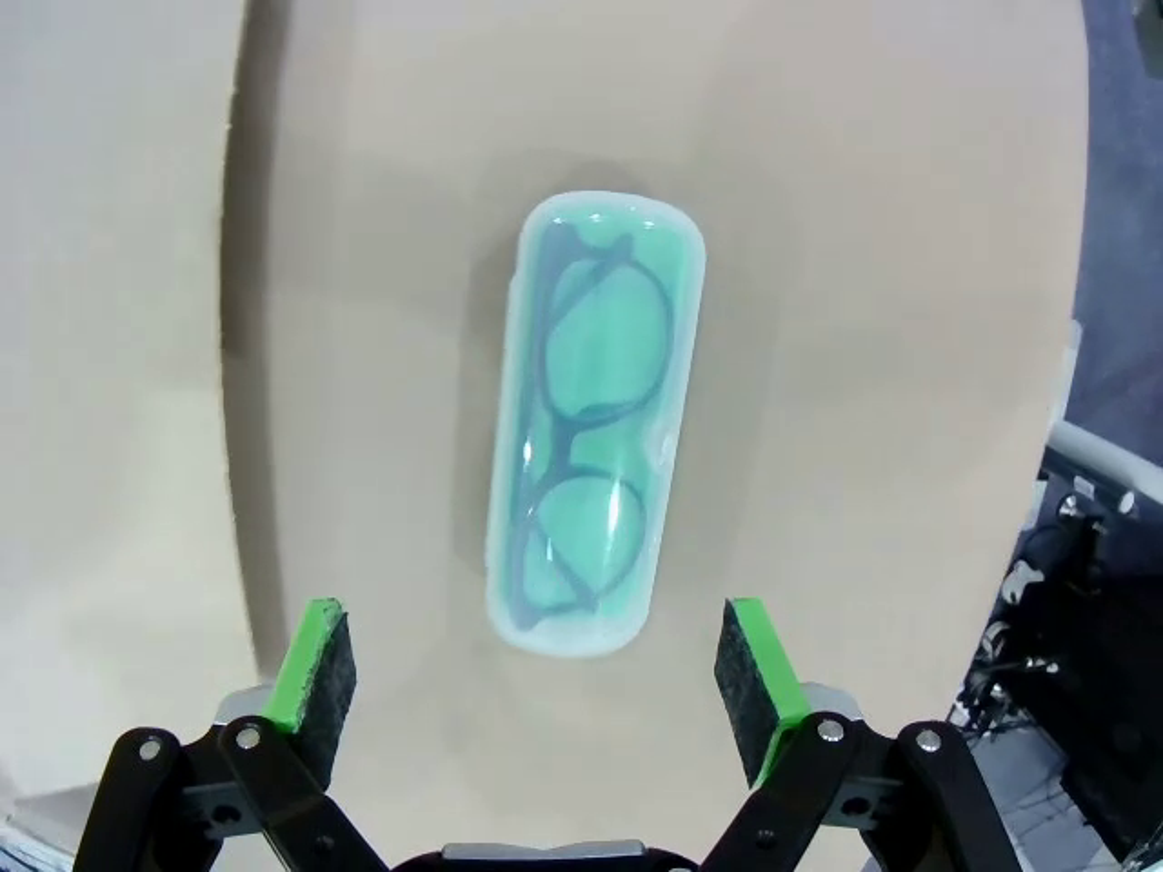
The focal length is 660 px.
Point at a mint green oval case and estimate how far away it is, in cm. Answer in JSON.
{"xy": [607, 282], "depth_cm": 20.5}
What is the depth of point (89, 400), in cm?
16.8
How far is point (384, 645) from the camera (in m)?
0.26
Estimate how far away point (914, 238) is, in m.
0.22
